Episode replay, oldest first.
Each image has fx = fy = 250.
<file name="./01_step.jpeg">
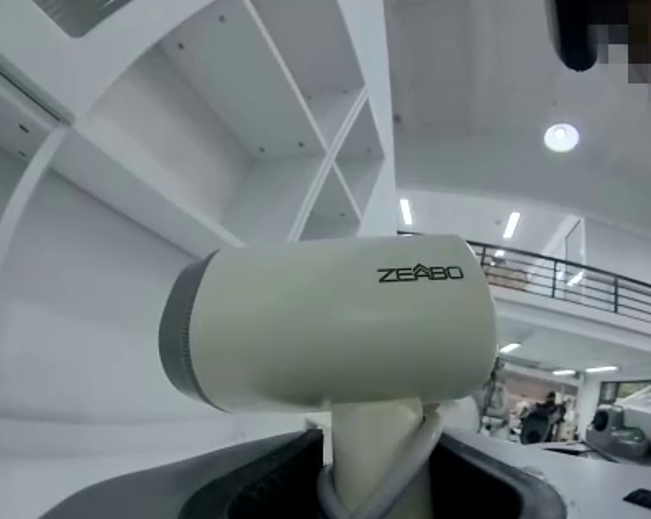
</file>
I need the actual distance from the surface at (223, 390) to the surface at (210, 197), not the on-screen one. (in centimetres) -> 61.8 cm.
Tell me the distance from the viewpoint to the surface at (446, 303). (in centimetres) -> 6.9 cm.
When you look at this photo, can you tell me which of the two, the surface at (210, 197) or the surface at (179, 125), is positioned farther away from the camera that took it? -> The surface at (210, 197).
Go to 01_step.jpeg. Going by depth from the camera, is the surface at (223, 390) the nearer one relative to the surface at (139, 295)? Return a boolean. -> True
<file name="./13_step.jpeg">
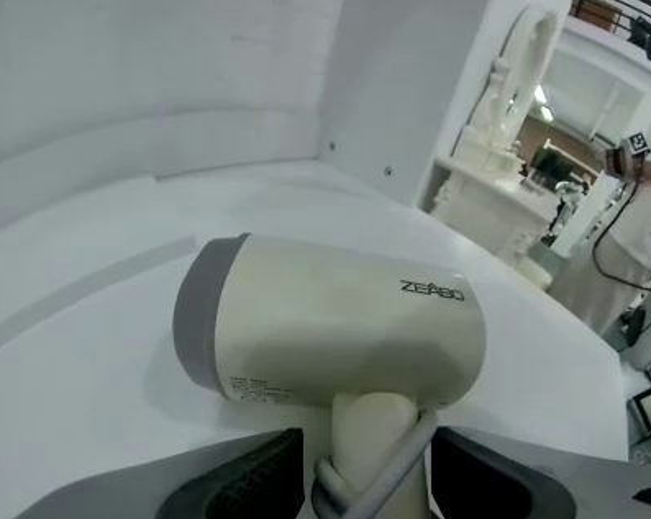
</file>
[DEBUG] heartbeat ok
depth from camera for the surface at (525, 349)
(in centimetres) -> 16.9 cm.
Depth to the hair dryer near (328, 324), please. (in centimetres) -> 6.9 cm.
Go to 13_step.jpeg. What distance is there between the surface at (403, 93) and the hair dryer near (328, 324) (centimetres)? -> 36.5 cm.
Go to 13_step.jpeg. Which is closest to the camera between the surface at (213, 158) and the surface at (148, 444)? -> The surface at (148, 444).
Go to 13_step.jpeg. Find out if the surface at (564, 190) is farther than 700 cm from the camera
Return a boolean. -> False
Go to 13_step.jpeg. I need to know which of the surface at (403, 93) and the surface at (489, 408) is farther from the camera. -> The surface at (403, 93).
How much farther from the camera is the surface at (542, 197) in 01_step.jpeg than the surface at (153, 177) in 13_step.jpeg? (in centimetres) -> 332.2 cm.
